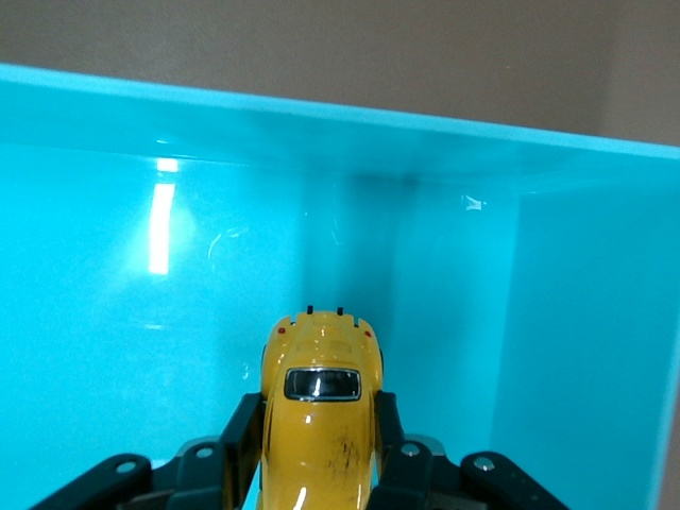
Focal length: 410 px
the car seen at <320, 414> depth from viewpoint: 0.136 m
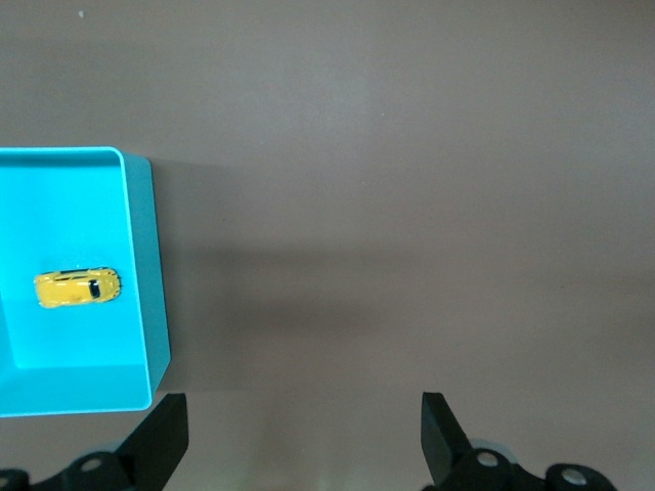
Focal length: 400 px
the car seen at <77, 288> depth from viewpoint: 0.514 m
